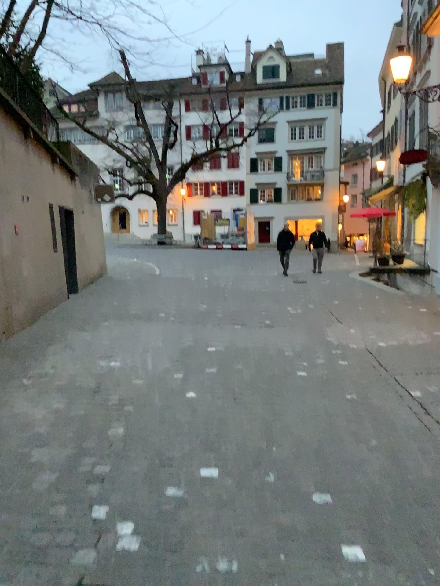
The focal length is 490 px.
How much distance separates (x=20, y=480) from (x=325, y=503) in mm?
1630

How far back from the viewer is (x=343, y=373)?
4805mm

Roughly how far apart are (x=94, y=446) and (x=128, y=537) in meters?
1.01

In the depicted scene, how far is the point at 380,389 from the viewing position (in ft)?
14.3

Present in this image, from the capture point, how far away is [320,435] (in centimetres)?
333

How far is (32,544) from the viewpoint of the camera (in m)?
2.10

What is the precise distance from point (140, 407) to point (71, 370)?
50.1 inches

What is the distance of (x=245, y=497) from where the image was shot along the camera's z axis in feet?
8.25

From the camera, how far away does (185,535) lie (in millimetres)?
2174

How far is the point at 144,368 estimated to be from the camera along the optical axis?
4.85 metres

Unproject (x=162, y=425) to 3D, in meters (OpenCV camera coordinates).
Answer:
(-0.40, 0.98, 3.43)

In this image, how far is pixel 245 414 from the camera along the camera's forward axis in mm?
3688

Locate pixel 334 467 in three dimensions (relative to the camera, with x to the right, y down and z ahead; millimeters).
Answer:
(681, 1064, 2865)

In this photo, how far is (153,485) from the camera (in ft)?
8.56

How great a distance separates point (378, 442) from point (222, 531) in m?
1.46

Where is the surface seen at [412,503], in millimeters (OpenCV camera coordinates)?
(989, 1110, 2486)
